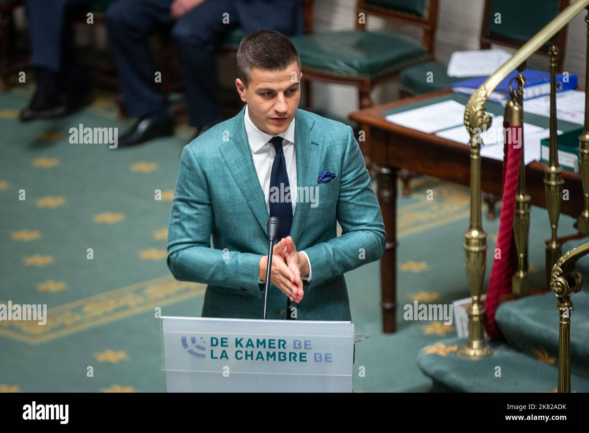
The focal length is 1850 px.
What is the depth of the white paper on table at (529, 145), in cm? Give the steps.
Opposite edges: (481, 155), (549, 134)
Physical size ≈ 25.3 cm
Size in the image = √((549 - 481)² + (155 - 134)²) = 71 px
Distance = focal length × physical size / size in the image = 1850 × 25.3 / 71 = 659.2 cm
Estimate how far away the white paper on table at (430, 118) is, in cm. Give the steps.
Opposite edges: (393, 123), (464, 105)
Physical size ≈ 28.6 cm
Size in the image = √((464 - 393)² + (123 - 105)²) = 73 px
Distance = focal length × physical size / size in the image = 1850 × 28.6 / 73 = 724.8 cm
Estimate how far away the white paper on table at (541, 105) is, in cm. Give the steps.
Opposite edges: (523, 101), (584, 116)
Physical size ≈ 24.6 cm
Size in the image = √((584 - 523)² + (116 - 101)²) = 63 px
Distance = focal length × physical size / size in the image = 1850 × 24.6 / 63 = 722.4 cm
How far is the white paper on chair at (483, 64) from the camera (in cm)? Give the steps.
Opposite edges: (448, 61), (510, 57)
Physical size ≈ 31.0 cm
Size in the image = √((510 - 448)² + (61 - 57)²) = 62 px
Distance = focal length × physical size / size in the image = 1850 × 31.0 / 62 = 925.0 cm
